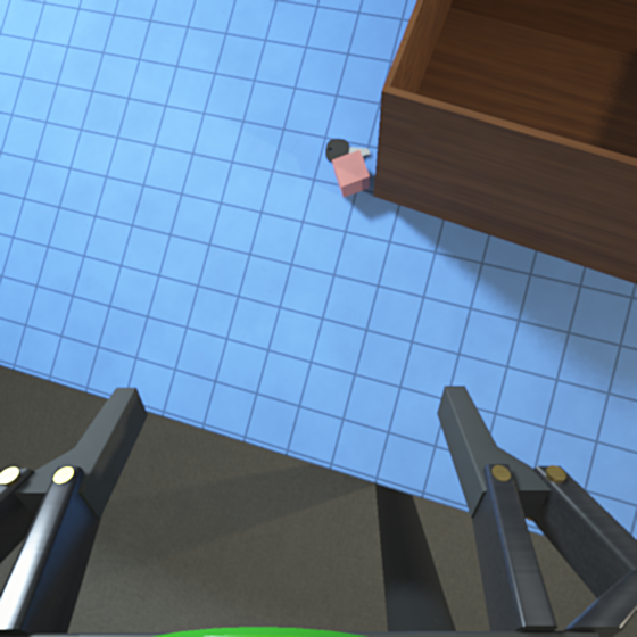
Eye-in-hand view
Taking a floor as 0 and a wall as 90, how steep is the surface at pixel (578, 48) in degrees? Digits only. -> 0
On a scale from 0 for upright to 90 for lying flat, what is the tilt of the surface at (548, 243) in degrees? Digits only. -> 0
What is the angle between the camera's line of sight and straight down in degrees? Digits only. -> 7
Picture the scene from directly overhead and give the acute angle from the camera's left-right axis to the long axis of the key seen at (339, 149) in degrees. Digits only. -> 8
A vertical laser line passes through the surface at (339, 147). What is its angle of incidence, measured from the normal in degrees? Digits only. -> 0
